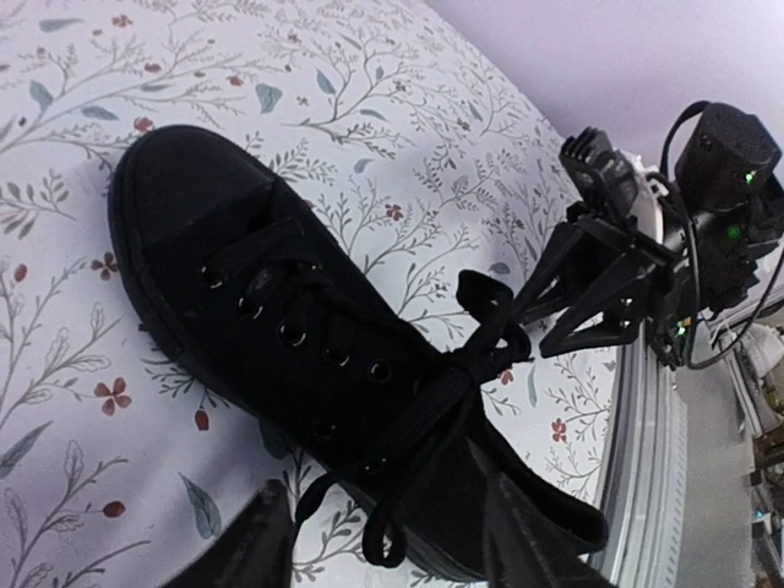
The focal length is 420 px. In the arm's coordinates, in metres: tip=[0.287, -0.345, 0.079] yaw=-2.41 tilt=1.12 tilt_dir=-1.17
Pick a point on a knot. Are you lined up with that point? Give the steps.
Knot: pixel (472, 361)
Spot straight below the gripper: (294, 505)
Gap right in the image ~ 0.036 m
Gap up in the image ~ 0.046 m
Image right, in the arm's axes = (cos(yaw), sin(yaw)) = (cos(-2.41), sin(-2.41)) = (-0.744, -0.668)
Image up, in the arm's axes = (-sin(yaw), cos(yaw)) = (0.668, -0.744)
Move = gap right * image right + gap up * image up = 0.036 * (-0.744, -0.668) + 0.046 * (0.668, -0.744) = (0.004, -0.058) m
New position = tip + move = (0.287, -0.345) + (0.004, -0.058) = (0.291, -0.403) m
Length of the move = sqrt(0.004**2 + (-0.058)**2) = 0.058 m
Lined up (within 0.02 m)? 0.058 >= 0.02, so no
